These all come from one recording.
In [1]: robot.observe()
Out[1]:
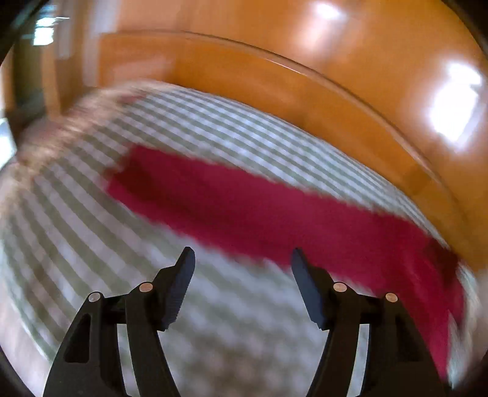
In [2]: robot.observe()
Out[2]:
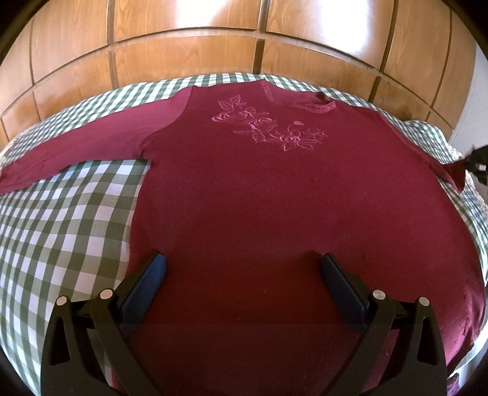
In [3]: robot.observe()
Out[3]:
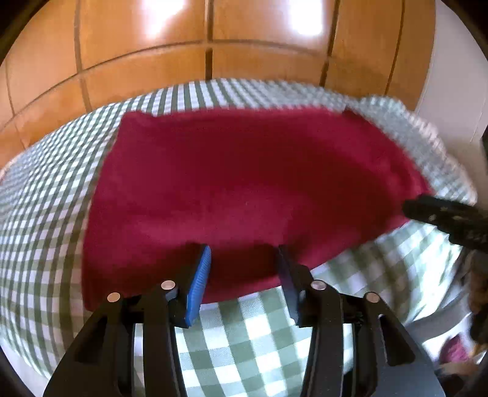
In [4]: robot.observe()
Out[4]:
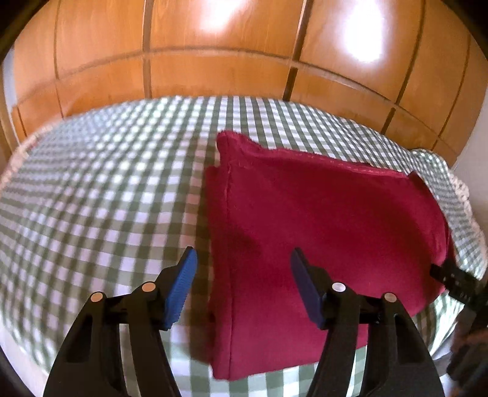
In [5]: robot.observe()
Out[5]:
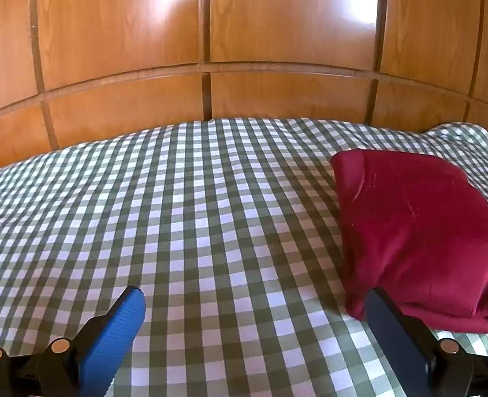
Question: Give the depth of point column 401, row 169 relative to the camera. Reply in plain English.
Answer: Along the camera's viewing axis, point column 401, row 169 is 27.6 cm out.

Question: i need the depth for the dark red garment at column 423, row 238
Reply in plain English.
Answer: The distance from the camera to the dark red garment at column 423, row 238 is 18.2 cm.

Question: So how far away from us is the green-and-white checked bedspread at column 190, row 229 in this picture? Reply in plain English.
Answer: The distance between the lens and the green-and-white checked bedspread at column 190, row 229 is 29.9 cm.

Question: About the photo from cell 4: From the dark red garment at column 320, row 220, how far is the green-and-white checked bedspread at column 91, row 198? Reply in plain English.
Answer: In the real scene, the dark red garment at column 320, row 220 and the green-and-white checked bedspread at column 91, row 198 are separated by 27.6 cm, point to point.

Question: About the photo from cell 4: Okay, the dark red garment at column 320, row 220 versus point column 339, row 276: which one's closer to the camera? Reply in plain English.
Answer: Between the dark red garment at column 320, row 220 and point column 339, row 276, the lens is nearest to point column 339, row 276.

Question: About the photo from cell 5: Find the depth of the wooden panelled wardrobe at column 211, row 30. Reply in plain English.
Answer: The camera is separated from the wooden panelled wardrobe at column 211, row 30 by 45.9 cm.

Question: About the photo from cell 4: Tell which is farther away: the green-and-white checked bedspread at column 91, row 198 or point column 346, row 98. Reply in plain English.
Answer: Of the green-and-white checked bedspread at column 91, row 198 and point column 346, row 98, the camera is farther from point column 346, row 98.

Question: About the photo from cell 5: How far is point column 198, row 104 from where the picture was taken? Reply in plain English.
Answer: Point column 198, row 104 is at a depth of 54.8 cm.

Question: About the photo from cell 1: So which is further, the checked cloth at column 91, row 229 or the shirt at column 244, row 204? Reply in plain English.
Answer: For the checked cloth at column 91, row 229 versus the shirt at column 244, row 204, the deeper object is the shirt.

